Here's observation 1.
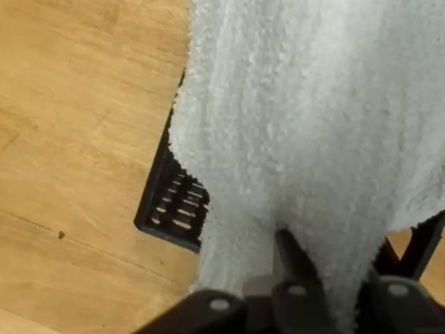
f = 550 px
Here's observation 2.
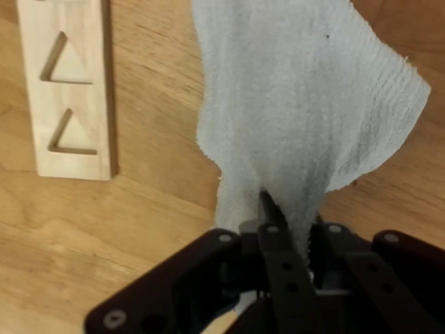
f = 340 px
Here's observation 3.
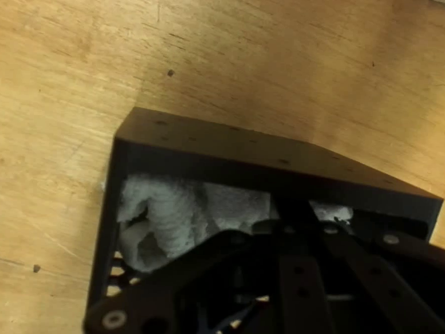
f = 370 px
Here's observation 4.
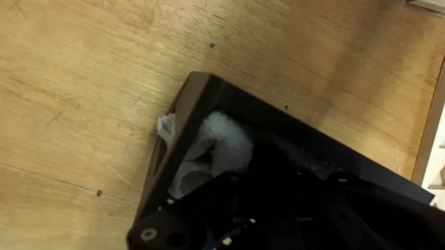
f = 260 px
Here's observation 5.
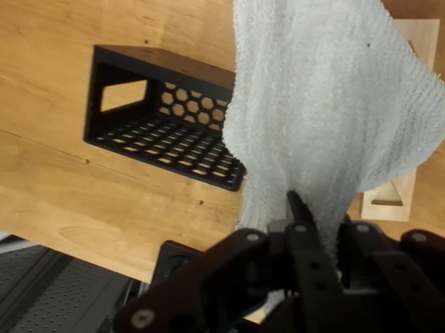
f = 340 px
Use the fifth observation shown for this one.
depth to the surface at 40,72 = 42 cm.
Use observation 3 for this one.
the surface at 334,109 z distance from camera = 28 cm.
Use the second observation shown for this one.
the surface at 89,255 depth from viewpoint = 28 cm.
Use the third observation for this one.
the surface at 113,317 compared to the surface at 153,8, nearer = The surface at 113,317.
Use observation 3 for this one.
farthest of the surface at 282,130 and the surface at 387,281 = The surface at 282,130.
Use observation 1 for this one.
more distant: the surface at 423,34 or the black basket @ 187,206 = The black basket @ 187,206.
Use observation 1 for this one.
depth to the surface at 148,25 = 37 cm.
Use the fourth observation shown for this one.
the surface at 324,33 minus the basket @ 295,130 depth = 13 cm.
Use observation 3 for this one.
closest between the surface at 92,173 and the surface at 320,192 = The surface at 320,192.
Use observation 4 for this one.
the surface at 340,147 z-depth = 12 cm.
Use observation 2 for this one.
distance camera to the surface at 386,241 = 11 cm.
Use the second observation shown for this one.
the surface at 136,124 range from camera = 25 cm.
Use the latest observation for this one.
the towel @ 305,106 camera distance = 14 cm.
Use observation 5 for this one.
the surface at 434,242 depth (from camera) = 11 cm.
